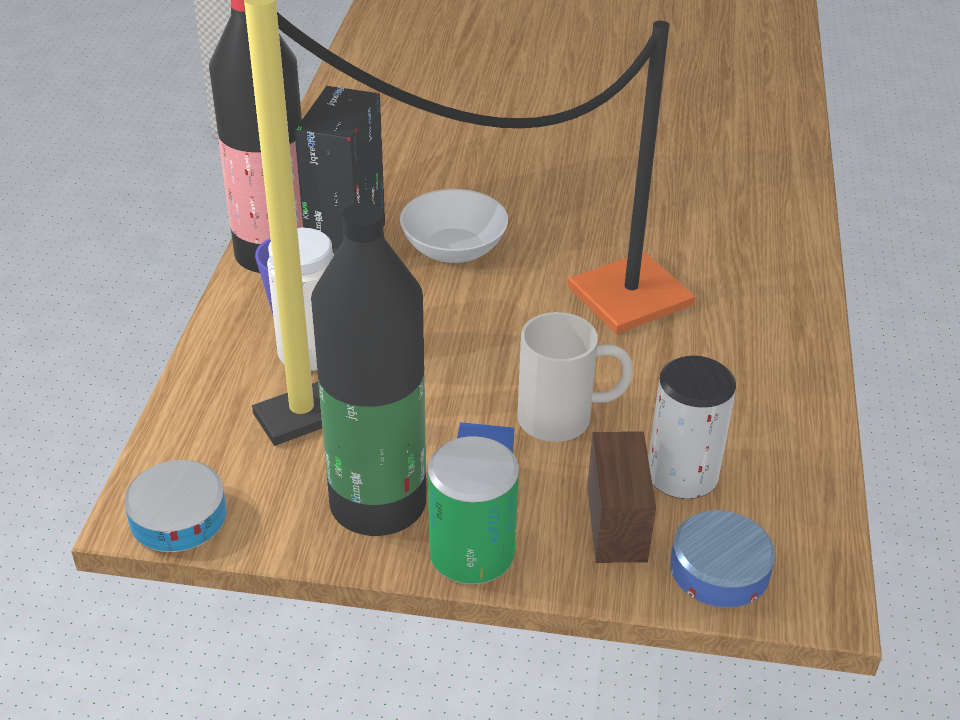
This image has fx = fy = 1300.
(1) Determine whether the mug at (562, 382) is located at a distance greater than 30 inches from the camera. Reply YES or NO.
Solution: YES
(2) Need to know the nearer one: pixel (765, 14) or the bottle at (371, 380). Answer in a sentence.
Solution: The bottle at (371, 380) is closer to the camera.
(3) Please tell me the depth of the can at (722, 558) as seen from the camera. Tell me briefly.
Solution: About 42.6 inches from the camera.
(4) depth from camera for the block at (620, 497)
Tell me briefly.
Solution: Estimated at 42.8 inches.
